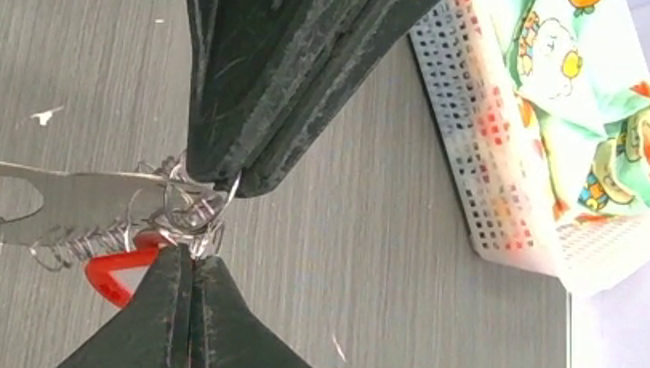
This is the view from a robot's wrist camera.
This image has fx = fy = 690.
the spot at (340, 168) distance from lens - 60.1 cm
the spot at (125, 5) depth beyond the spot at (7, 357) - 9.8 cm
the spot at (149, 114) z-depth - 47.9 cm
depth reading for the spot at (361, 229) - 60.7 cm
